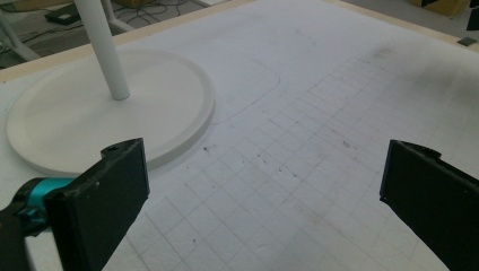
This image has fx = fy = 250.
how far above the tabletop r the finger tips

~101 mm

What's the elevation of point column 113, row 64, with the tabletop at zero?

~52 mm

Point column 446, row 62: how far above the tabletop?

~0 mm

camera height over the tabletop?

~187 mm

